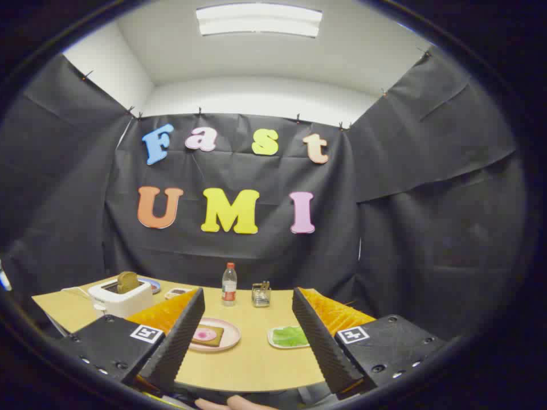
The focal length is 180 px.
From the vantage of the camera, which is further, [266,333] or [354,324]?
[266,333]

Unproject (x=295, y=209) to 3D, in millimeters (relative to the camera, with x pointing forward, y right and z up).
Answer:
(1180, 142, -31)

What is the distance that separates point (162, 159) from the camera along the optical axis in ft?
3.590

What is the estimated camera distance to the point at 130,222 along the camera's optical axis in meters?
0.920

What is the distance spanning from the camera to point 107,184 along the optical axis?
87.5 cm

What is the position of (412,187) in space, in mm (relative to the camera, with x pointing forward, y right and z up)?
(714, 699, 103)

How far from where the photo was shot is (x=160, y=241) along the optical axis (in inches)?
37.96

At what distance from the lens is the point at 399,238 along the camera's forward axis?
0.777m

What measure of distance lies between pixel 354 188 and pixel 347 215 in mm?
229

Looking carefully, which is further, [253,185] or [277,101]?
[277,101]

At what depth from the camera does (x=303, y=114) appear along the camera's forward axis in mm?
1397

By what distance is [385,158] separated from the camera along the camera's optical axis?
91.5cm

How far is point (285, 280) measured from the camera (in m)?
1.090

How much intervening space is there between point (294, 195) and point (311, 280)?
0.667 m

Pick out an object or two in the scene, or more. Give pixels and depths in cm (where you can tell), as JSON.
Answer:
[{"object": "worktop", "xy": [251, 364]}, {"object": "bread", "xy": [207, 335], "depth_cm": 36.9}]

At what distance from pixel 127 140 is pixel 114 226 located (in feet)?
2.500

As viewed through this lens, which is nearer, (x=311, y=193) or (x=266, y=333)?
(x=266, y=333)

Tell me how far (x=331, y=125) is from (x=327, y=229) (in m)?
1.010
